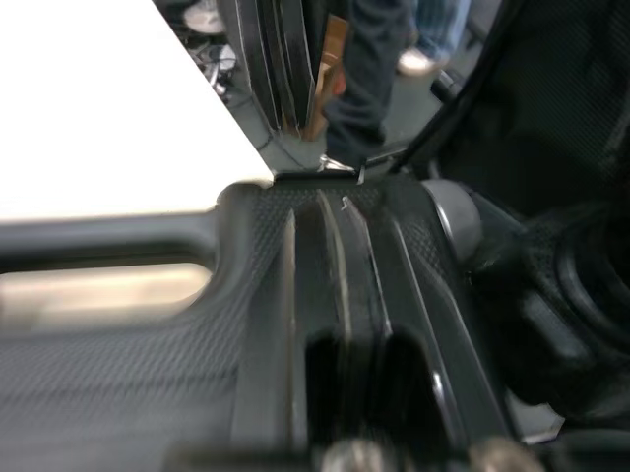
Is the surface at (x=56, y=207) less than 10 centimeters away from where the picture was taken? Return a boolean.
False
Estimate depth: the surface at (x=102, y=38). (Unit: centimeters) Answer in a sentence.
From where the picture was taken, the surface at (x=102, y=38) is about 30.3 centimeters away.
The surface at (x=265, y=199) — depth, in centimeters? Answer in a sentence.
From where the picture was taken, the surface at (x=265, y=199) is about 9.1 centimeters away.
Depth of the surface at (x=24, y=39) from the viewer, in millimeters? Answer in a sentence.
Seen from the camera, the surface at (x=24, y=39) lies at a depth of 296 millimeters.
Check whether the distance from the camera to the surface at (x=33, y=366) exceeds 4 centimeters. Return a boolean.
True
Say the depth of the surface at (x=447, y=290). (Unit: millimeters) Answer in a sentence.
Looking through the camera, the surface at (x=447, y=290) is about 62 millimeters away.
